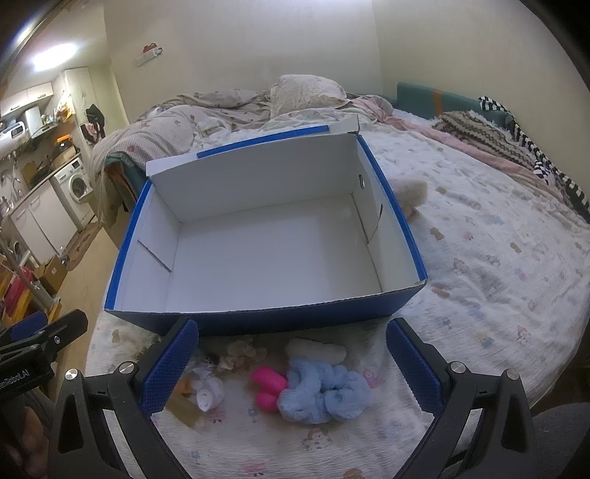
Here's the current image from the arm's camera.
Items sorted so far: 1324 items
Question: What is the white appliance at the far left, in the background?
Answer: It's a front-loading washing machine.

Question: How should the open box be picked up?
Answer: Grip one of its thin side walls gently, so the cardboard doesn't bend or crush.

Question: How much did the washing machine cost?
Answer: Can't tell from the photo.

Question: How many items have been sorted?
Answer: 1324 items have been sorted so far.

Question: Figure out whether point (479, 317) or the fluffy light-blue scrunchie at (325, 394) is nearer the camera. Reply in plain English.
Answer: the fluffy light-blue scrunchie at (325, 394)

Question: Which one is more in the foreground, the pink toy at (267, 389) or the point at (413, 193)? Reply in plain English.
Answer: The pink toy, I think.

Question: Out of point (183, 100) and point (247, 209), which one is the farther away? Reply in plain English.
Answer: I think point (183, 100).

